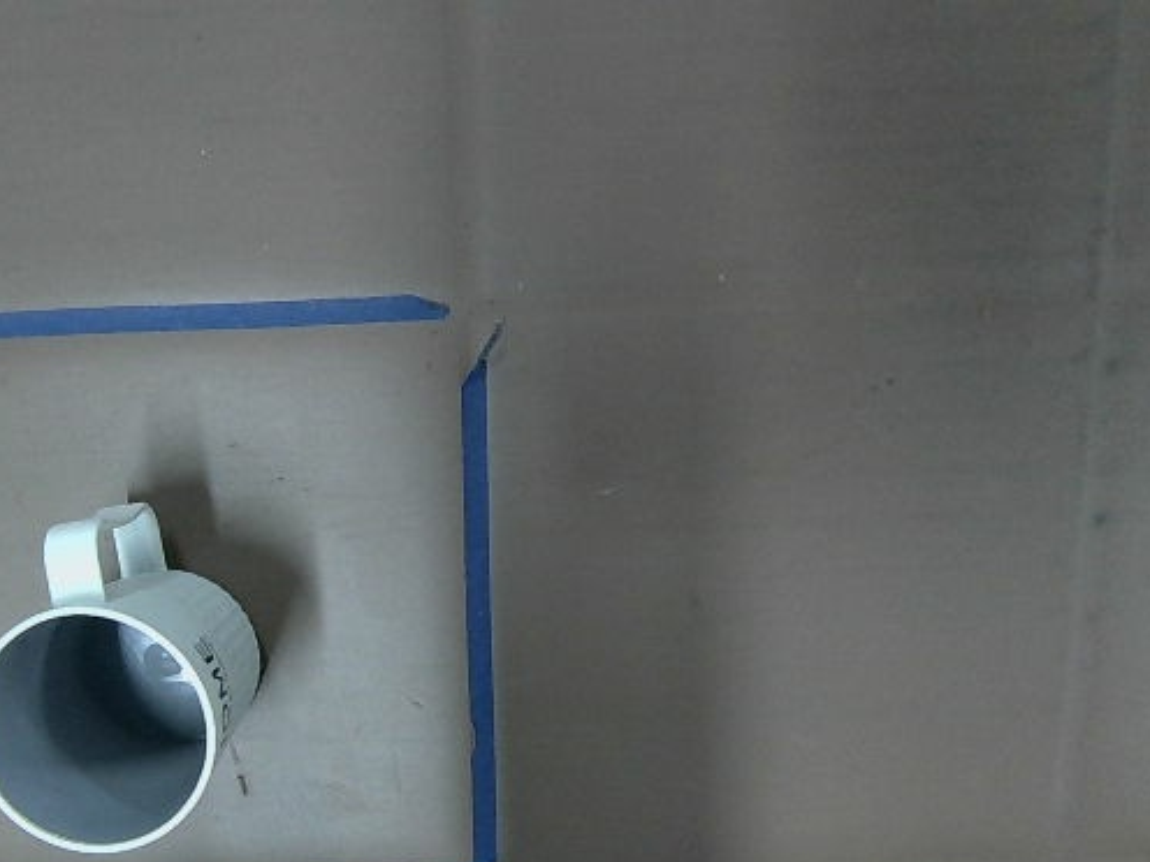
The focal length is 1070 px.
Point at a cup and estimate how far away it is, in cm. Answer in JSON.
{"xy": [107, 700], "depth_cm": 44.9}
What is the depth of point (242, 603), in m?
0.446
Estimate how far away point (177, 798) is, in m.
0.383
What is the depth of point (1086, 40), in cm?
39.2
